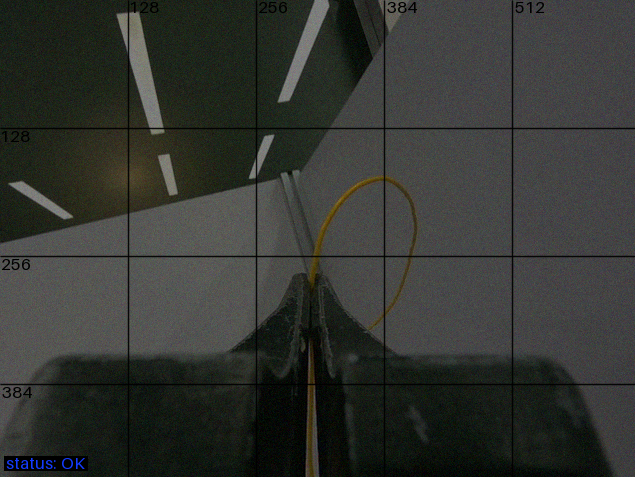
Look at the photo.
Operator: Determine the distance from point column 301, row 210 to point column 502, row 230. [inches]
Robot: approximately 16.4 in
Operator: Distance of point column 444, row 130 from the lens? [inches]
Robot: approximately 10.6 in
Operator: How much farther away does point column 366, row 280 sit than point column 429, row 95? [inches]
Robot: approximately 8.2 in
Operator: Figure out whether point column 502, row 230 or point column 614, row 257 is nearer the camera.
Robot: point column 614, row 257
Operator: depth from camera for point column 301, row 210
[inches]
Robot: approximately 25.0 in
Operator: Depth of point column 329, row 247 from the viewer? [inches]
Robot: approximately 23.5 in
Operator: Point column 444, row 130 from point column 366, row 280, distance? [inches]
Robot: approximately 9.9 in
